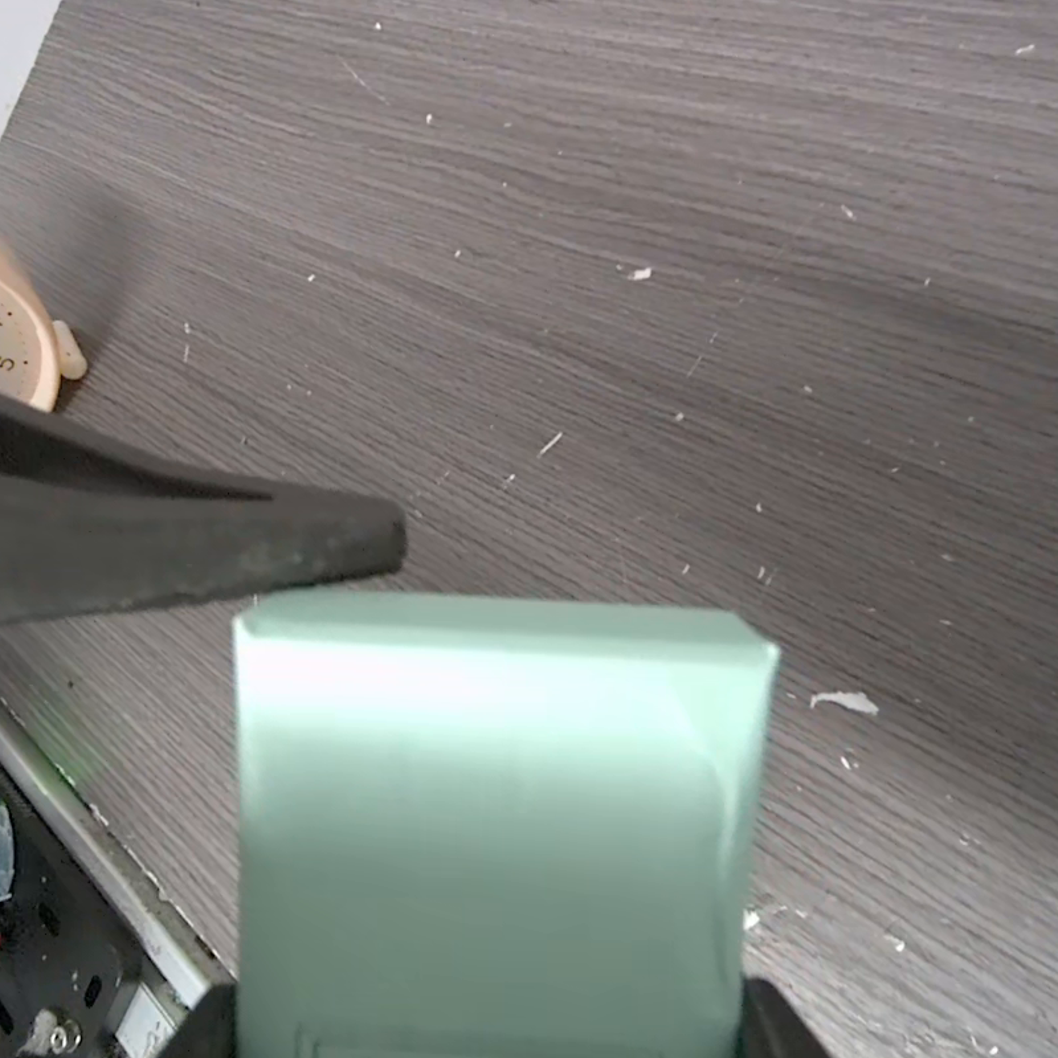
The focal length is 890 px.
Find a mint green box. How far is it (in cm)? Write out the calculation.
Pixel: (498, 762)
Endpoints: (241, 945), (740, 947)
Apparent span = √((740 − 241)² + (947 − 945)²) = 499 px
Real span ≈ 4.7 cm
Distance from the camera = focal length × real span / apparent span = 890 × 4.7 / 499 = 8.4 cm
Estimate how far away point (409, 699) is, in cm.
8.4
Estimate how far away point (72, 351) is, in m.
0.420
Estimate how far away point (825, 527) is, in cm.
24.2
